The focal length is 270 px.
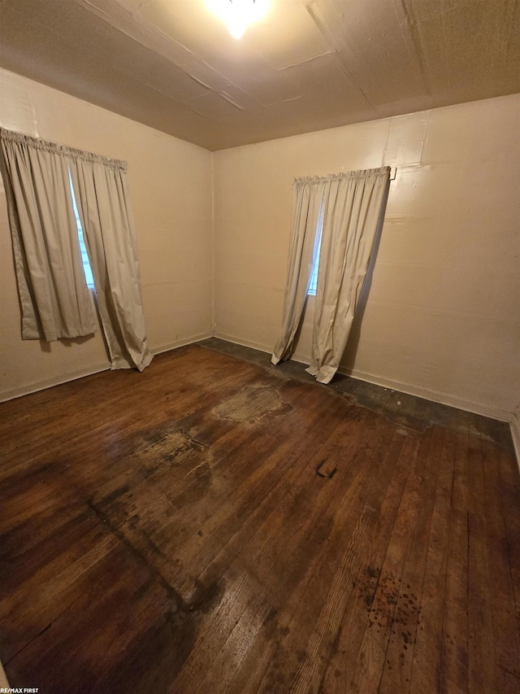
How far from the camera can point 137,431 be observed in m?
2.10

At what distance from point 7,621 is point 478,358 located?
11.0ft

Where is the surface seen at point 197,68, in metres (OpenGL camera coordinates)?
(-0.43, 1.89, -1.84)

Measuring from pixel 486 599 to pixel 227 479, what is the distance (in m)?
1.32

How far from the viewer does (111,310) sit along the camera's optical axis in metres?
2.91

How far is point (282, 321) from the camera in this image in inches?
138

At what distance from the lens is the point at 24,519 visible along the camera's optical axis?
4.57ft

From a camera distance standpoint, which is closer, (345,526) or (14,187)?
(345,526)

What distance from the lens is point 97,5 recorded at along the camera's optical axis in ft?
4.47

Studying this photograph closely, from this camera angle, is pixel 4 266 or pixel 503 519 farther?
pixel 4 266

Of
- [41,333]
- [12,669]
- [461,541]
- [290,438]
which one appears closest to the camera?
[12,669]

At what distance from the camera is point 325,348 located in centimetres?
300

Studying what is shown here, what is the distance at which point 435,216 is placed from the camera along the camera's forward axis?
7.82ft

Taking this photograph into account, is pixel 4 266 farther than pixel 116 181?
No

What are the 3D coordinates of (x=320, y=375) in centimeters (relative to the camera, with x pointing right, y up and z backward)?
(68, -32, -303)

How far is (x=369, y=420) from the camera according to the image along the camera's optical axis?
7.74 feet

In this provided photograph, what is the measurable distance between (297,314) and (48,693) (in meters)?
3.02

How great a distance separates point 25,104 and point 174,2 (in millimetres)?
1599

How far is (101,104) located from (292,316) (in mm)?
2712

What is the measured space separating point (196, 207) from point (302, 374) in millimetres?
2588

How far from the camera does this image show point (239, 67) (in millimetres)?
1801

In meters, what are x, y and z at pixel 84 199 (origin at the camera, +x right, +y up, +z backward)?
(-1.60, 1.35, -2.47)

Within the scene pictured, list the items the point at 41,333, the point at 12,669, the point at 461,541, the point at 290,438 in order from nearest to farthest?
the point at 12,669 < the point at 461,541 < the point at 290,438 < the point at 41,333
